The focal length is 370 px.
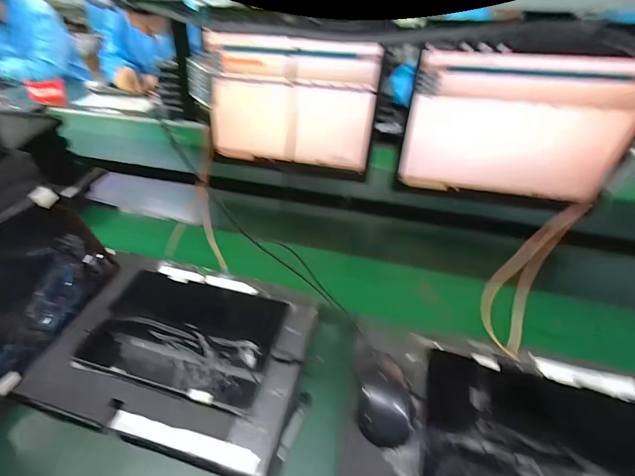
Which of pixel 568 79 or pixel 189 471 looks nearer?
pixel 189 471

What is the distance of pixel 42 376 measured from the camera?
433 millimetres

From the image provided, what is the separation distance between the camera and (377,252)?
0.837 m

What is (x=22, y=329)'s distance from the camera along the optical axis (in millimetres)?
451

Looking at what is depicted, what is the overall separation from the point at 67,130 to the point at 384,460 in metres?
0.930

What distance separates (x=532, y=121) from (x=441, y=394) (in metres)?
0.477

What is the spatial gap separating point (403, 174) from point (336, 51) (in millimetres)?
267

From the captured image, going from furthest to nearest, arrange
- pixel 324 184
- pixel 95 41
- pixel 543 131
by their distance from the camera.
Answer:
pixel 95 41, pixel 324 184, pixel 543 131

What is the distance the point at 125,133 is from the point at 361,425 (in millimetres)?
946

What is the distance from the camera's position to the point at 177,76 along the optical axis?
114.5 cm

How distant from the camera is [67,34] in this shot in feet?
5.320

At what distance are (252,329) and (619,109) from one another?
2.250ft

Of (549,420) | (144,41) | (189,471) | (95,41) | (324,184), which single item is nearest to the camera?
(189,471)

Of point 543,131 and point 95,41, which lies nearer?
point 543,131

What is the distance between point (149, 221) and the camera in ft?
2.745

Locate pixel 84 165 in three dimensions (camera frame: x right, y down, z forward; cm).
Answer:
(-56.4, -17.7, 84.5)

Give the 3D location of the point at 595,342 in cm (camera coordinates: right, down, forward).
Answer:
(55.7, 21.1, 81.9)

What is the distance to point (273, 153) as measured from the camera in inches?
31.67

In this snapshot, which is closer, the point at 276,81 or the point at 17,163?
the point at 17,163

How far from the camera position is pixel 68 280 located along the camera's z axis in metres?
0.512

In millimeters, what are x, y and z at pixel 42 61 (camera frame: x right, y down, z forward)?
(-1145, -738, 1431)

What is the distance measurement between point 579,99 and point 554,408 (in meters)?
0.467

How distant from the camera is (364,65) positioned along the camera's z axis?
67.6 cm
